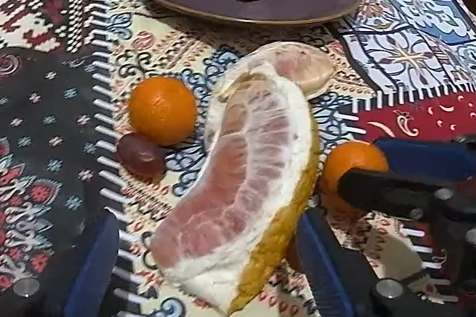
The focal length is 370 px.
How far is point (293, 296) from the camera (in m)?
0.142
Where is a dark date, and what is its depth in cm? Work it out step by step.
Location: (140, 153)
Endpoints: (117, 142), (164, 173)
Size in pixels = √((164 - 117)² + (173 - 142)²) = 56 px
Real size ≈ 2.8 cm
Depth = focal length × real size / size in pixels = 370 × 2.8 / 56 = 18.5 cm
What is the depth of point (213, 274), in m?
0.135
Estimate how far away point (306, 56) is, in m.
0.220
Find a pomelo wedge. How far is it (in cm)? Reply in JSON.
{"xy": [249, 180], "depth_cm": 14.7}
